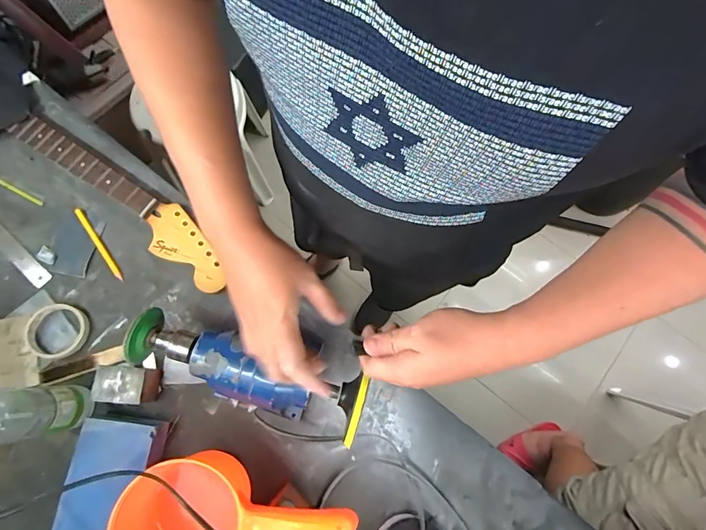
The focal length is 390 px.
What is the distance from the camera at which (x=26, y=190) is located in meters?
0.699

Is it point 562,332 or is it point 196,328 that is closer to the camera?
point 562,332

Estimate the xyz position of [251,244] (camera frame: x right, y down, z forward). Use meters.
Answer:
(-0.098, -0.020, 0.371)

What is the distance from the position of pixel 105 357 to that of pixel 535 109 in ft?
2.251

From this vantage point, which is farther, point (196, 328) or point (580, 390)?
point (580, 390)

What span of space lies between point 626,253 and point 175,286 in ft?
2.079

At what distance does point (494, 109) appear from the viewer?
0.645ft

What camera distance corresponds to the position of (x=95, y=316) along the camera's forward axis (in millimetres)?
646

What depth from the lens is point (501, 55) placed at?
0.173 metres

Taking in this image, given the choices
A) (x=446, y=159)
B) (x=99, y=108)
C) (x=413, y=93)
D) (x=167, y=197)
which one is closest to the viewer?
(x=413, y=93)

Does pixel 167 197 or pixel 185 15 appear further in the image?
pixel 167 197

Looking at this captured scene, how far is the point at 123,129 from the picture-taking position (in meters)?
1.236

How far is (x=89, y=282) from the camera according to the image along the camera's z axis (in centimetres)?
66.0

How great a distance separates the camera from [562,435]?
1246 mm

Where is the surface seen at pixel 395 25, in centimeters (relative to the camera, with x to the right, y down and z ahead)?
(2.1, -11.9, 19.2)

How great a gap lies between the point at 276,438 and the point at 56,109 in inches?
29.07

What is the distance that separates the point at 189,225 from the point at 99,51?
3.067ft

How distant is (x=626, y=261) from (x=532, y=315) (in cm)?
9.1

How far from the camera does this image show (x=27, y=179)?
0.706 m

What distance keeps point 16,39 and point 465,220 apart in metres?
1.297

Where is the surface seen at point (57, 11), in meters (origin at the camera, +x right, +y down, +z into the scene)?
(-0.866, -0.745, 1.134)

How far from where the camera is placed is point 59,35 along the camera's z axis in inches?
45.25

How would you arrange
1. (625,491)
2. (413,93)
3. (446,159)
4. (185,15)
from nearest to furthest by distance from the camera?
1. (413,93)
2. (446,159)
3. (185,15)
4. (625,491)
